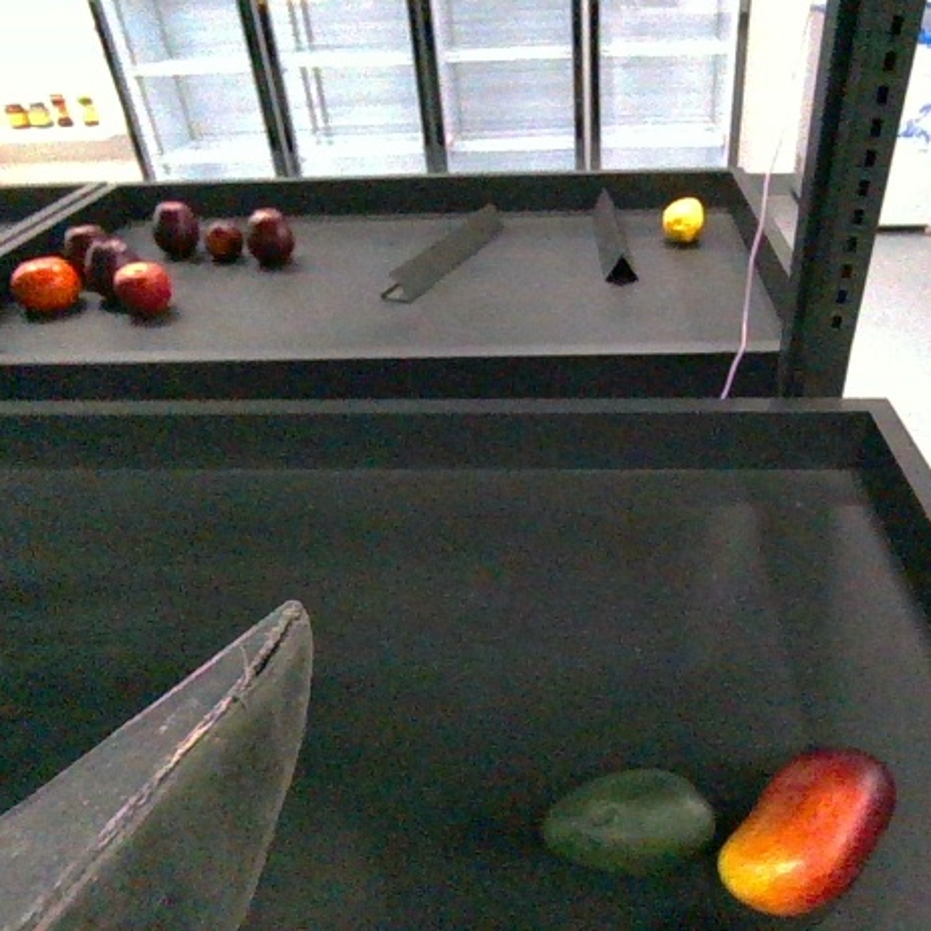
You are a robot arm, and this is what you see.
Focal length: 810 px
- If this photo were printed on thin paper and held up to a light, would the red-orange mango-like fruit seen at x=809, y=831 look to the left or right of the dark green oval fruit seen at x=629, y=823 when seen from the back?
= left
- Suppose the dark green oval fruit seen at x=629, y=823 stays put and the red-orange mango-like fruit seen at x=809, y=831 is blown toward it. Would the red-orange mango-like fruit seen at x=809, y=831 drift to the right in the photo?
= no
